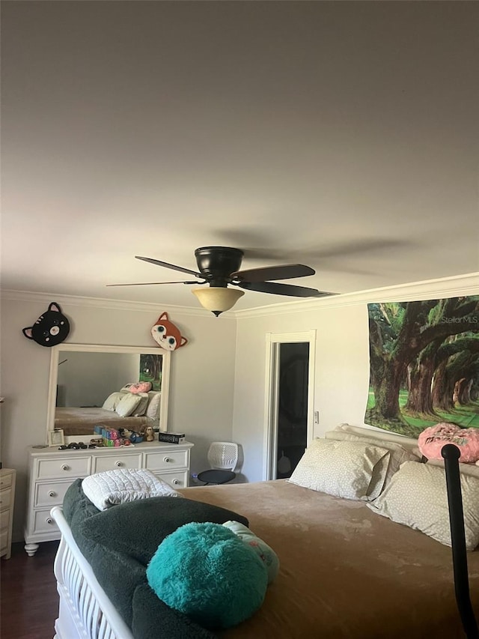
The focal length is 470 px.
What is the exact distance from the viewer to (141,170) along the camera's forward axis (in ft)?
4.78

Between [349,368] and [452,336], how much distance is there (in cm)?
98

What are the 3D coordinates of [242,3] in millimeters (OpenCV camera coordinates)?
(4, -515, 768)

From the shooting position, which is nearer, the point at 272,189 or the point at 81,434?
the point at 272,189

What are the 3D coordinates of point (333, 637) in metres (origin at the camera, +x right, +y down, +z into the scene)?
(0.33, 1.11, 1.65)

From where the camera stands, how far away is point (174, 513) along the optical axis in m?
2.03

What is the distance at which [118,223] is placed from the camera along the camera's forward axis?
202 cm

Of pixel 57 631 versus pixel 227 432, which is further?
pixel 227 432

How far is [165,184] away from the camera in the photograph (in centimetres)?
157

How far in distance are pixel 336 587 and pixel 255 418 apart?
3136 mm

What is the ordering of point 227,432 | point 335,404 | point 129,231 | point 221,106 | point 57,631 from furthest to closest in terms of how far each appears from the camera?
point 227,432
point 335,404
point 57,631
point 129,231
point 221,106

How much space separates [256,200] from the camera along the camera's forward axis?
1697 millimetres

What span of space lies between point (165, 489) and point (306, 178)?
1834mm

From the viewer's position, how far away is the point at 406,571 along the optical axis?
205 centimetres

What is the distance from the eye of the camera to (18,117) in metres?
1.15

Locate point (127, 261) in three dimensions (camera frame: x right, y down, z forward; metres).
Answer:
(-0.66, -0.34, 2.80)

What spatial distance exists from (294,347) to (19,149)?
3985 millimetres

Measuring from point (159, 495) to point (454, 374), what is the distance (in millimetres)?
2006

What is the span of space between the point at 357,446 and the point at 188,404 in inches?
92.3

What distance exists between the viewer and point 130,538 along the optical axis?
1.91 metres

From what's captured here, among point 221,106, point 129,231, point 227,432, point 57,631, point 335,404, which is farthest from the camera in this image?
point 227,432

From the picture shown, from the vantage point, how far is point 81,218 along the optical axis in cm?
196

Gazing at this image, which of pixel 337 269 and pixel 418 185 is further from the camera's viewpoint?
pixel 337 269
